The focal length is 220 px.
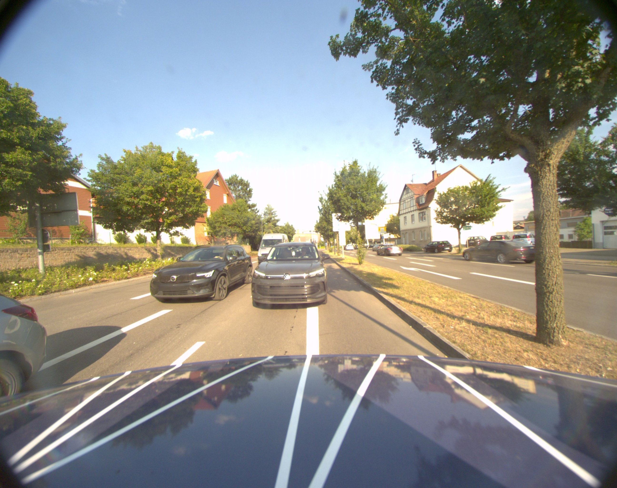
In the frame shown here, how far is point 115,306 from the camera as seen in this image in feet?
21.0

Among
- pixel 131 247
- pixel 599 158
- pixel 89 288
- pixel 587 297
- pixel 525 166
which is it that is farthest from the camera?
pixel 131 247

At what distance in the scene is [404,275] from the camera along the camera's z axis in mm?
10548

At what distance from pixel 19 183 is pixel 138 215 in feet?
22.4

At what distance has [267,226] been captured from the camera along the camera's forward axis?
5068cm

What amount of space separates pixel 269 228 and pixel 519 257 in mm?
44514

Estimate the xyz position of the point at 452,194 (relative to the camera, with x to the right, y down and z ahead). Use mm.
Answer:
(14925, -5359, 22577)

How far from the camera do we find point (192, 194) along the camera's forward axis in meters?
14.6

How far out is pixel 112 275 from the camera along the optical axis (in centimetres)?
1158

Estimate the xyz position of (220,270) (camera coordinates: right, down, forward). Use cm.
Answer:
(-264, 72, 638)

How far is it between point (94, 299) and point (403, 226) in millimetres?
43628

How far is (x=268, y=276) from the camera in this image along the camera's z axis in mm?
4925

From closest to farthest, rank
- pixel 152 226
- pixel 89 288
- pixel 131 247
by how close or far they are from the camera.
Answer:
pixel 89 288 → pixel 152 226 → pixel 131 247

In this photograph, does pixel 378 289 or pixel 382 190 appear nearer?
pixel 378 289

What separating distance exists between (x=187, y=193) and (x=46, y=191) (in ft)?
20.8

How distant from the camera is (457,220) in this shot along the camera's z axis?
72.6ft

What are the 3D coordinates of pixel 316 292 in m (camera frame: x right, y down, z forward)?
(0.15, 1.02, 4.80)

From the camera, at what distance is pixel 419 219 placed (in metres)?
36.0

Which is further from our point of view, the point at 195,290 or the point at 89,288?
the point at 89,288

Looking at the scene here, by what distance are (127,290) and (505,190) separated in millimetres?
28014

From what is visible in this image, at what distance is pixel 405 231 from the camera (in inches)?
1623

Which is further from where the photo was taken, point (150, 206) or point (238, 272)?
point (150, 206)

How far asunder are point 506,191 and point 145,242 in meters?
36.8
